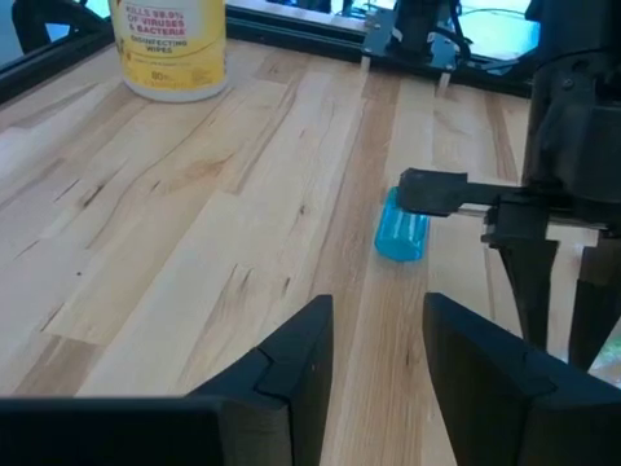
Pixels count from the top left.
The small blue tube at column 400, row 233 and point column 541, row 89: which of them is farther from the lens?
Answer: small blue tube at column 400, row 233
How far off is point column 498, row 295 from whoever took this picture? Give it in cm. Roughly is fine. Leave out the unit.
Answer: 28
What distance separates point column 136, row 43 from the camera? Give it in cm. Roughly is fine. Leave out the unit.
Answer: 40
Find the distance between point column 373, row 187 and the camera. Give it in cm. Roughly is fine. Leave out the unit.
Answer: 36
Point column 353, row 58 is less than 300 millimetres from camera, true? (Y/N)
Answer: N
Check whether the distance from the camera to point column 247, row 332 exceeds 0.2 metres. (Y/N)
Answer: Y
